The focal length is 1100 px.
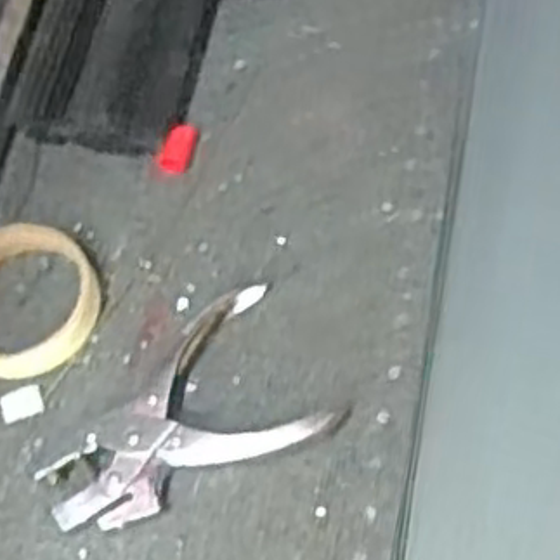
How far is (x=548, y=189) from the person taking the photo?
0.636 meters

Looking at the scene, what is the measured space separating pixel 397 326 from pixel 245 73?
20.2 centimetres

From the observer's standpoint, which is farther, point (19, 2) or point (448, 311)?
point (19, 2)

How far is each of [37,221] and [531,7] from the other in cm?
32.8

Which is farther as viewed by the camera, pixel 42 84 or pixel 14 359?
pixel 42 84

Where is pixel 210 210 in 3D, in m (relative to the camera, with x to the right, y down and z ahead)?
(-0.041, -0.041, 0.659)

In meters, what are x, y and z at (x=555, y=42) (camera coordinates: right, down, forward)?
(0.170, -0.147, 0.667)

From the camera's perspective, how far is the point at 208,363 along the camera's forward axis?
61.7cm

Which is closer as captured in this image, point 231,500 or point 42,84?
point 231,500

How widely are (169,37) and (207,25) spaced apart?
0.028 metres

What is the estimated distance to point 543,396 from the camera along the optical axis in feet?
1.880

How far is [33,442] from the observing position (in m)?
0.605

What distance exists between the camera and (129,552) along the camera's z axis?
0.573 m

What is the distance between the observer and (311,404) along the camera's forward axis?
59.7 centimetres

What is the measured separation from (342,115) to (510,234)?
0.133m

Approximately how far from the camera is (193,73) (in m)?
0.704

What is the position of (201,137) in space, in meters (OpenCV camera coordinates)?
(-0.047, -0.087, 0.683)

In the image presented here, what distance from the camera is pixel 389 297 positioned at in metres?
0.622

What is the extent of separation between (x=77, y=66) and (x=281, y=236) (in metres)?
0.170

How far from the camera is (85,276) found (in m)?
0.645

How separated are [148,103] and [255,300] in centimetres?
15.3
